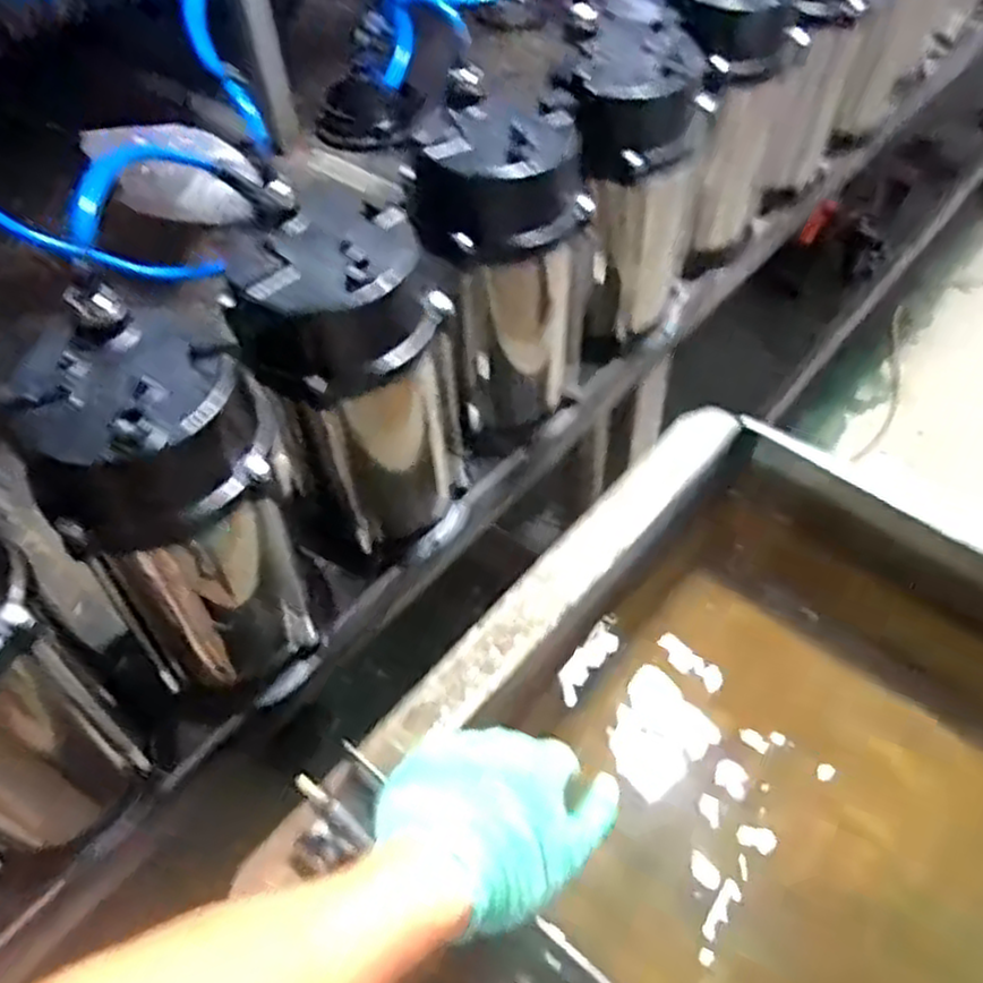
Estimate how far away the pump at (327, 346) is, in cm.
56.7
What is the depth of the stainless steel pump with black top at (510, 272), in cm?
64.0
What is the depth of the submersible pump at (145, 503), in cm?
50.6
